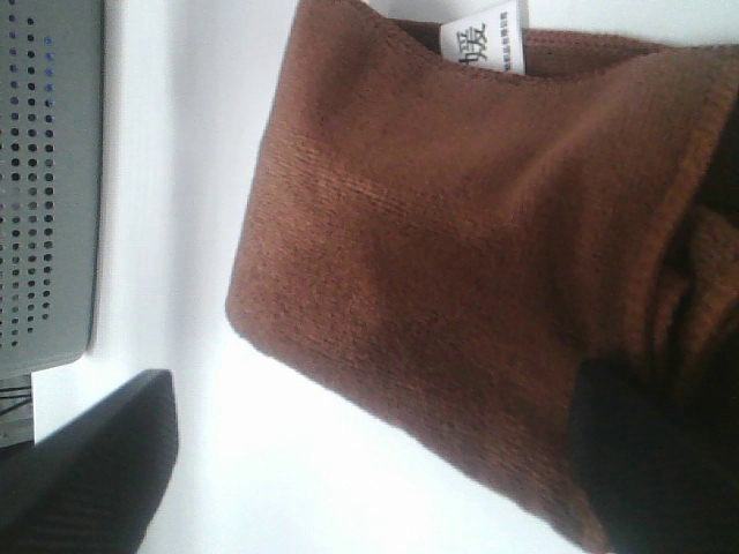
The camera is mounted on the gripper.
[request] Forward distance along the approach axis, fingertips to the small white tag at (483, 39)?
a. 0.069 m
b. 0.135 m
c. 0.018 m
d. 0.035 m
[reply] a.
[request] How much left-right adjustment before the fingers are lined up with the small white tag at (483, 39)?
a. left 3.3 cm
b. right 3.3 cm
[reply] b.
